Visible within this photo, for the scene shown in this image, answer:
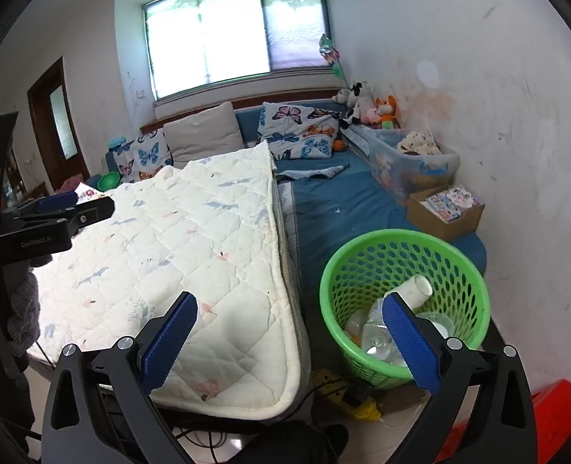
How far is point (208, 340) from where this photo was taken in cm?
23.3

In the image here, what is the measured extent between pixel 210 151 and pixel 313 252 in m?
1.234

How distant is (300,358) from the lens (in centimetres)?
21.3

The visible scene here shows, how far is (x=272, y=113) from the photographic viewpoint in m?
1.547

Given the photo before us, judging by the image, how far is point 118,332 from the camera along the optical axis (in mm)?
238

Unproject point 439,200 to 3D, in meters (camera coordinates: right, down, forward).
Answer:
(0.616, -0.125, 0.771)

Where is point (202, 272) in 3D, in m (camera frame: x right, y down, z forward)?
(-0.122, 0.059, 0.323)

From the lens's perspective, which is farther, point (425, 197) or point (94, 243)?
point (425, 197)

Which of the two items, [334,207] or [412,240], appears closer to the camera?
[412,240]

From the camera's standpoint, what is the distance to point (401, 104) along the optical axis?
1.097 m

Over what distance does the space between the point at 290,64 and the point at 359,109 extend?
1.230 m

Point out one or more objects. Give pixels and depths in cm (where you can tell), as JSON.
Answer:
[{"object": "grey cushion", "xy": [204, 132], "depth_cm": 154.0}, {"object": "blue mattress", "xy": [344, 205], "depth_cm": 97.3}, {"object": "green basket", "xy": [363, 257], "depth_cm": 39.8}, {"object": "white paper cup", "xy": [419, 287], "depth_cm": 36.5}, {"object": "window", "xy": [235, 36]}]

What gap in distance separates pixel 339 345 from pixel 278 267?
0.132 m

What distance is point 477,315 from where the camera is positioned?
23.4 centimetres

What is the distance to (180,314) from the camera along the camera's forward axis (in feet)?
0.303

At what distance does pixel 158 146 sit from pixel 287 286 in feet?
5.974

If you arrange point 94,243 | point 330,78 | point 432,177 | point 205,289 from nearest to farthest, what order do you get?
point 205,289
point 94,243
point 432,177
point 330,78

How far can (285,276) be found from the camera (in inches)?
12.12
